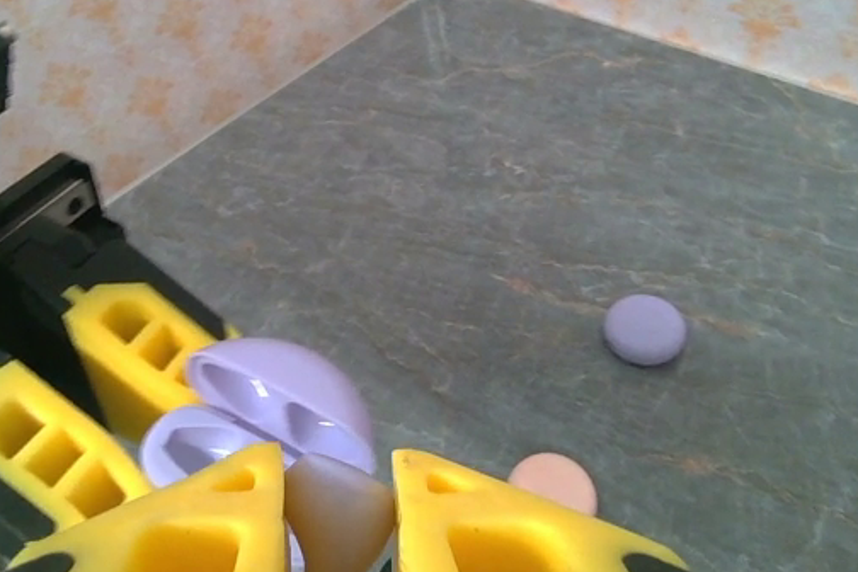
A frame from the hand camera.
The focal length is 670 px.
Query: The lilac disc at <642, 326> width?
(a) 0.049 m (b) 0.108 m (c) 0.073 m (d) 0.033 m
Result: a
Query: I want to know how far the lilac disc at <642, 326> is from the camera.
(a) 0.844 m (b) 0.216 m (c) 0.427 m (d) 1.669 m
Result: c
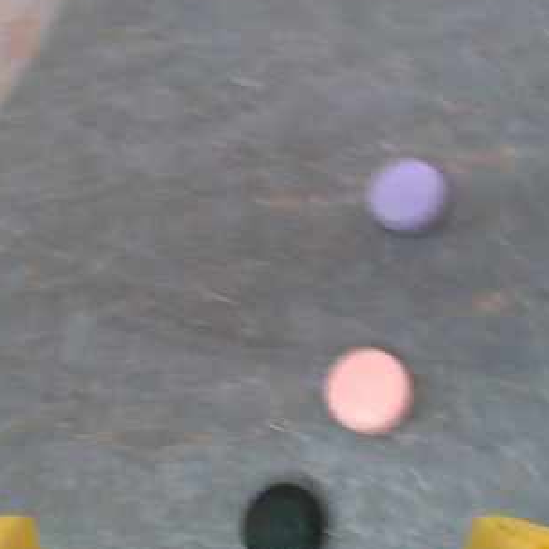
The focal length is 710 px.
Query: The pink disc at <368, 382> width?
(a) 0.025 m (b) 0.051 m
Result: b
Query: I want to know how far the black disc at <283, 521> is from the camera.
(a) 0.241 m (b) 0.147 m (c) 0.396 m (d) 0.650 m
Result: c
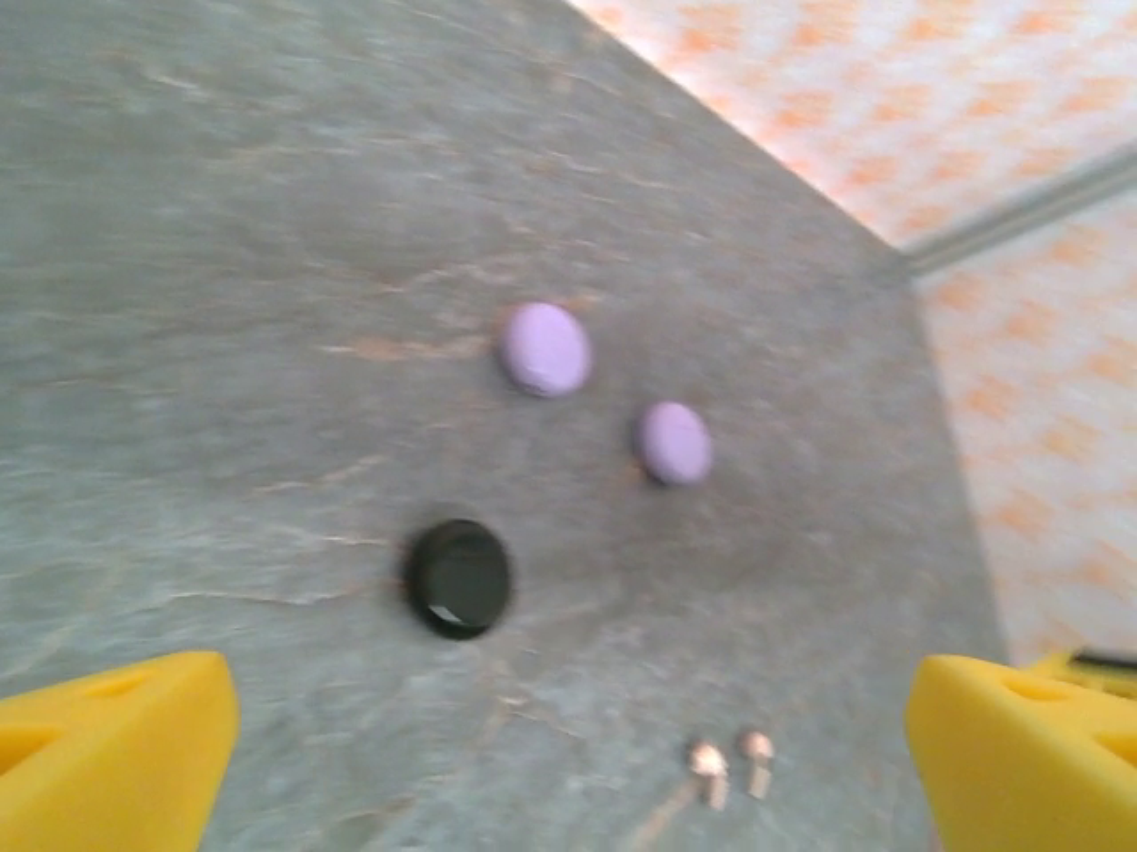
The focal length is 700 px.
Query: The black disc width?
(a) 0.044 m (b) 0.081 m
Result: a
Query: I want to know how far the black disc is from the camera.
(a) 0.066 m (b) 0.136 m (c) 0.279 m
Result: c
